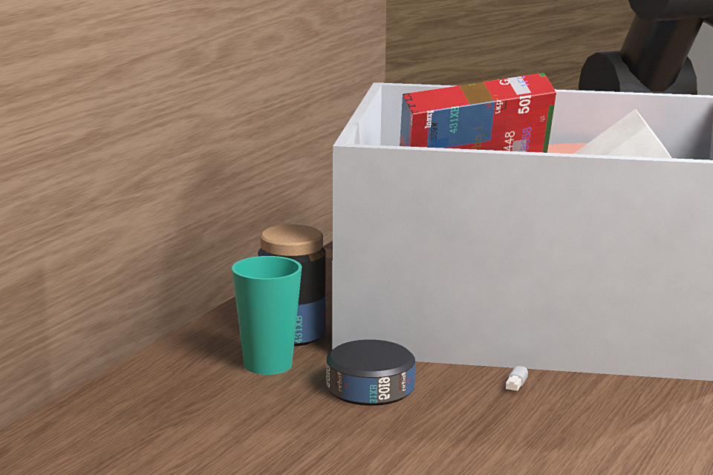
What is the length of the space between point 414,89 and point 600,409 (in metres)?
0.483

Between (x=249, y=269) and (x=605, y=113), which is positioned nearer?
(x=249, y=269)

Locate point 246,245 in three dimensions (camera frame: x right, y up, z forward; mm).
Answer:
(-173, -12, 2170)

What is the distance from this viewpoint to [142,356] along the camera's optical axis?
139.2 cm

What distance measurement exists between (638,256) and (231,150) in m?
0.906

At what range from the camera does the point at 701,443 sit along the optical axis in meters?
1.220

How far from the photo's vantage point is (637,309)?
4.383ft

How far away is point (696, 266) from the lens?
1314 mm

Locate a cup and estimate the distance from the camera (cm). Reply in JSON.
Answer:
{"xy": [267, 311], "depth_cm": 132.4}

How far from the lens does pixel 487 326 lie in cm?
136.4

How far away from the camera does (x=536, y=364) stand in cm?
136.9

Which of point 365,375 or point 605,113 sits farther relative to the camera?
point 605,113

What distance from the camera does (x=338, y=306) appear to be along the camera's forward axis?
138.0 centimetres

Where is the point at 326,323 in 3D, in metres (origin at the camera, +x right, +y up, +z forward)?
(-0.032, -0.093, 1.480)

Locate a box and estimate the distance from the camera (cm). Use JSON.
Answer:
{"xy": [481, 116], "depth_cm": 141.9}

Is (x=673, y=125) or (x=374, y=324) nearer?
(x=374, y=324)

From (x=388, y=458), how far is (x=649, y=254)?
33.3 centimetres

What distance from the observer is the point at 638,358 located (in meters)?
1.351

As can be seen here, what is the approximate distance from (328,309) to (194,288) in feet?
1.885
